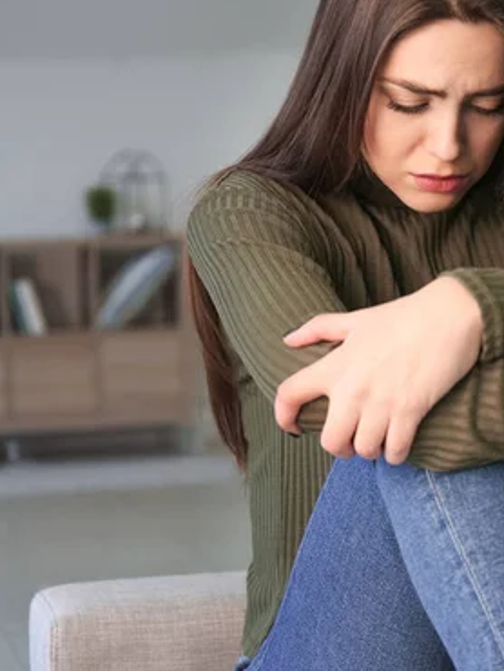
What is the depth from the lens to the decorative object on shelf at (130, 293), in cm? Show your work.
Opposite edges: (168, 245), (100, 330)
Physical size parallel to the image plane ≈ 37.8 cm
Size in pixels = sqrt((168 - 100)^2 + (330 - 245)^2) = 109 px
Focal length ≈ 1560 px
Distance from the camera = focal length * physical size / size in pixels = 1560 * 37.8 / 109 = 541.0 cm
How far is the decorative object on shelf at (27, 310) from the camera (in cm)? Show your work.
Opposite edges: (17, 278), (35, 336)
Physical size parallel to the image plane ≈ 20.9 cm
Size in pixels = sqrt((35 - 17)^2 + (336 - 278)^2) = 61 px
Distance from the camera = focal length * physical size / size in pixels = 1560 * 20.9 / 61 = 534.5 cm
